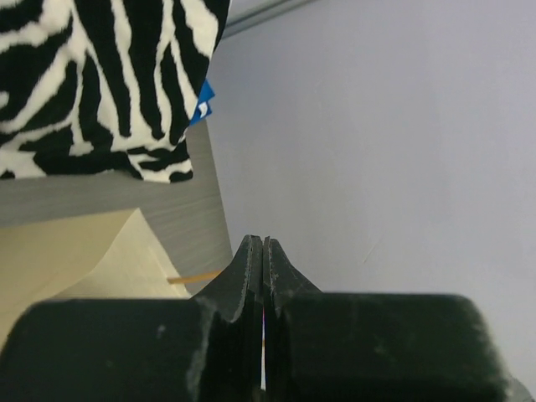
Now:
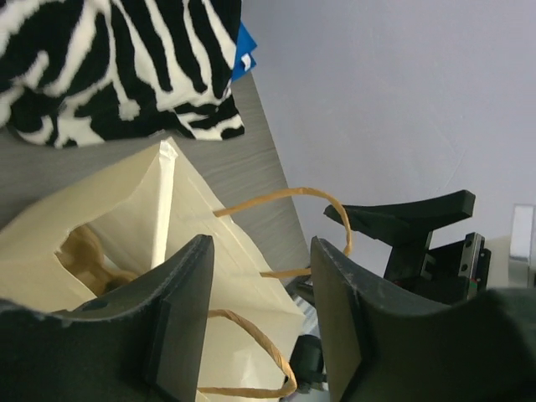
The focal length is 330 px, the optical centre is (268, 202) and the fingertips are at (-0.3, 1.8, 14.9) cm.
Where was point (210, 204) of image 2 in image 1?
[165, 270]
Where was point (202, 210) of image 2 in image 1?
[155, 275]
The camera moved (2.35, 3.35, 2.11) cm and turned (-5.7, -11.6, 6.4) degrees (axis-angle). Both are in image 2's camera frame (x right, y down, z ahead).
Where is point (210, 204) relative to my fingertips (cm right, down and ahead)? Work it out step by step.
In image 1: (165, 270)
Lens distortion: small
With the camera's turn undone = (165, 270) rotated by (5.7, 11.6, -6.4) degrees = (242, 241)
Shift in y = 241 - 204 = 37 px
Pixels from centre = 241 - 202 = 39 px
Depth = (focal length * move down - pixels from centre * move ahead) / shift = (330 * 3.35 - 39 * 2.11) / 37 = (1105.5 - 82.29) / 37 = 1023.21 / 37 = 27.7 cm
Right of the camera = (x - centre x) * depth / focal length = (210 - 268) * 27.7 / 330 = -4.9 cm
Down from the camera = (y - centre y) * depth / focal length = (204 - 202) * 27.7 / 330 = 0.2 cm
From the fingertips = (right, down, depth) - fingertips = (-4.9, 0.2, 27.7) - (-0.3, 1.8, 14.9) = (-4.6, -1.6, 12.8) cm
Is that point where the fingertips would close? no
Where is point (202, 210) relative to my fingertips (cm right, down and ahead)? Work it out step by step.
In image 1: (155, 275)
Lens distortion: small
With the camera's turn undone = (155, 275) rotated by (5.7, 11.6, -6.4) degrees = (233, 246)
Shift in y = 246 - 210 = 36 px
Pixels from centre = 246 - 202 = 44 px
Depth = (focal length * move down - pixels from centre * move ahead) / shift = (330 * 3.35 - 44 * 2.11) / 36 = (1105.5 - 92.84) / 36 = 1012.66 / 36 = 28.1 cm
Right of the camera = (x - centre x) * depth / focal length = (202 - 268) * 28.1 / 330 = -5.6 cm
Down from the camera = (y - centre y) * depth / focal length = (210 - 202) * 28.1 / 330 = 0.7 cm
From the fingertips = (right, down, depth) - fingertips = (-5.6, 0.7, 28.1) - (-0.3, 1.8, 14.9) = (-5.3, -1.1, 13.2) cm
Is that point where the fingertips would close? no
